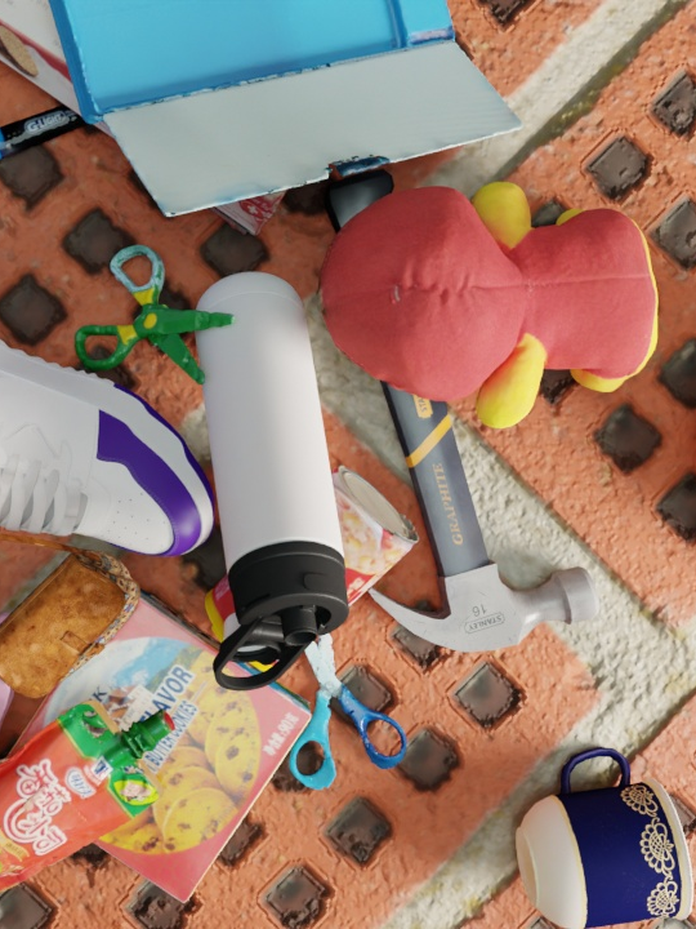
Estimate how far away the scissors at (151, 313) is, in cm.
71.4
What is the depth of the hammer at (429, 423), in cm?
75.3
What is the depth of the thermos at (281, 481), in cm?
68.4
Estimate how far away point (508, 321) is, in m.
0.643
